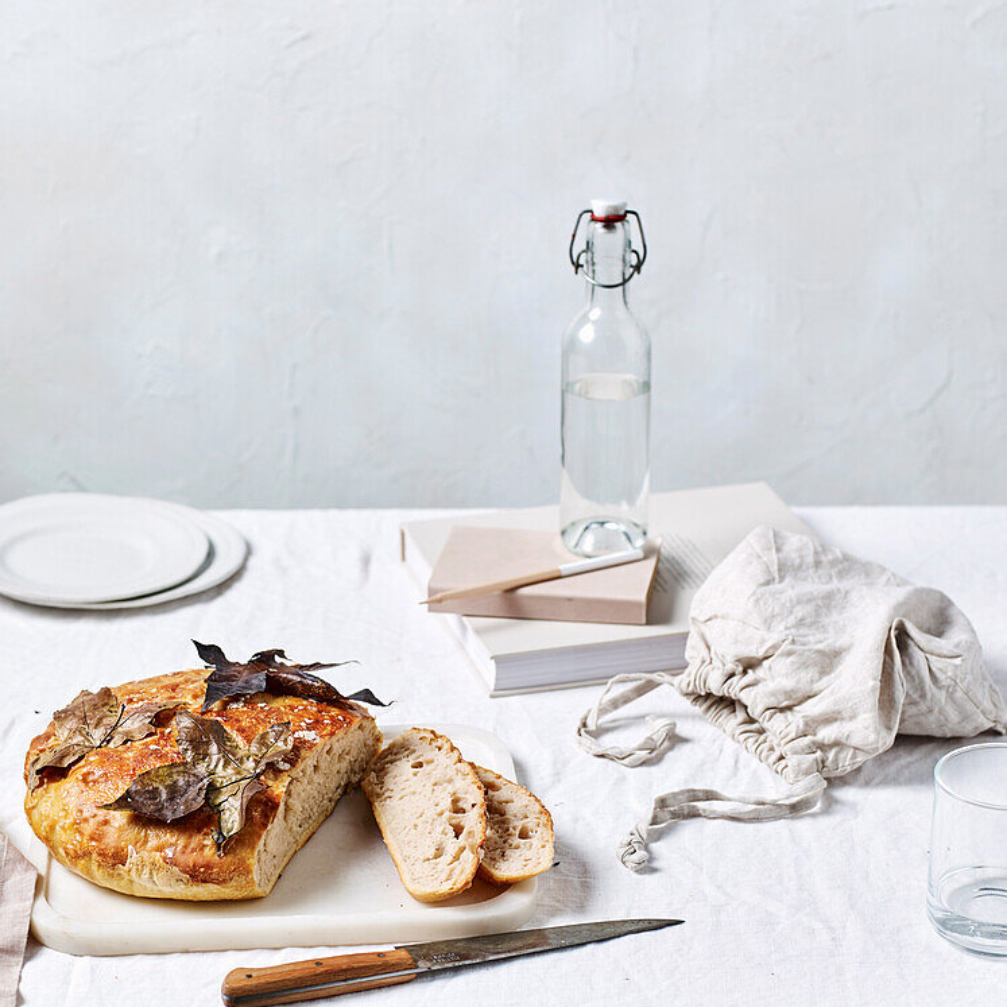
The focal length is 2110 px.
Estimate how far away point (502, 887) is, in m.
1.121
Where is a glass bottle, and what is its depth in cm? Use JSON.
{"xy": [604, 391], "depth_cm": 142.6}
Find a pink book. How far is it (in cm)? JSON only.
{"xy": [537, 597], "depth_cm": 139.0}
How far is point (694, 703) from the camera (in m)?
1.323
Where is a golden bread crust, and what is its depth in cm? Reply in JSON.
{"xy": [192, 836], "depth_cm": 110.8}
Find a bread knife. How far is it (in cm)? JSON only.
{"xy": [413, 963], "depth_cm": 107.5}
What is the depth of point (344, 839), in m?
1.175
